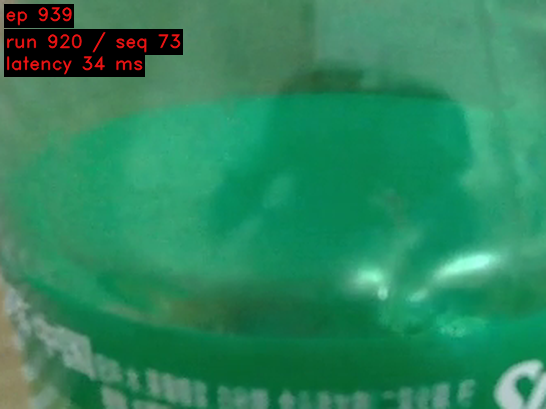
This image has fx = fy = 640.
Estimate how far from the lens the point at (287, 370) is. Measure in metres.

0.045 metres

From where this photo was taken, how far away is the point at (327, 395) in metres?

0.044 metres

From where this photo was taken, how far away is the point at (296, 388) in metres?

0.045 metres

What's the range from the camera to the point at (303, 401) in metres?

0.045 metres

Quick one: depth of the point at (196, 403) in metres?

0.047 metres

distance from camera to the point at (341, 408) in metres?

0.044 metres

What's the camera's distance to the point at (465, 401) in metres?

0.045 metres

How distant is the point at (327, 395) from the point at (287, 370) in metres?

0.003 metres

